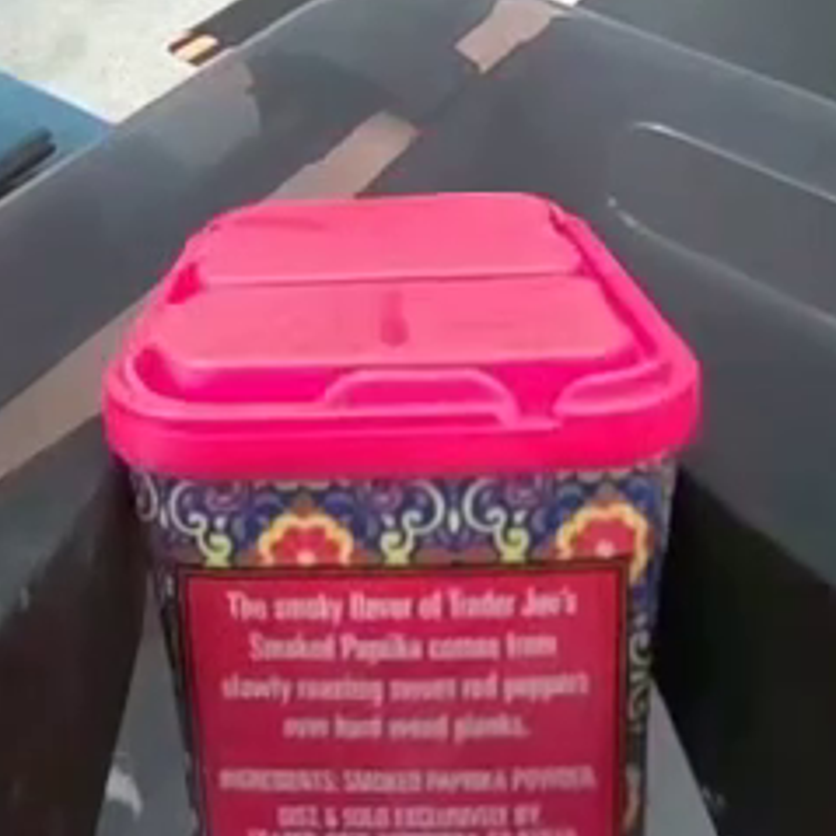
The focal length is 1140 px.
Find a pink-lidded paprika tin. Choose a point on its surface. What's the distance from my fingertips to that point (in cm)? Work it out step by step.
Where the fingertips would meet: at (381, 459), depth ~ 10.9 cm
Pink-lidded paprika tin: at (404, 372), depth ~ 7.8 cm
Forward = object depth - fingertip depth = 7.8 - 10.9 = -3.1 cm
Right of the fingertips ~ -0.1 cm
Down from the fingertips ~ -1.1 cm
Straight-line distance = sqrt(forward**2 + right**2 + down**2) = sqrt((-3.1)**2 + (-0.1)**2 + (-1.1)**2) = 3.3 cm
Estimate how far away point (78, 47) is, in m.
1.68
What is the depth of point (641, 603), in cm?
8.2
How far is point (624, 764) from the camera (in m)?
0.09
